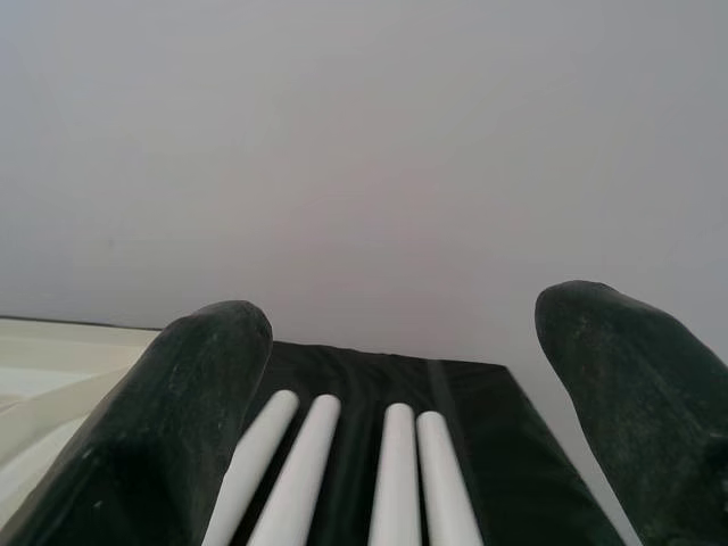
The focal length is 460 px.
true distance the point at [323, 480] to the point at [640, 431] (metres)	0.348
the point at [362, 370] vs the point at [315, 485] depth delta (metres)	0.233
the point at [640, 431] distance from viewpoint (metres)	0.067
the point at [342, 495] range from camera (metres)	0.366
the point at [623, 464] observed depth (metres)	0.073
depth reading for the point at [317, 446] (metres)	0.398
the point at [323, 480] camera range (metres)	0.373
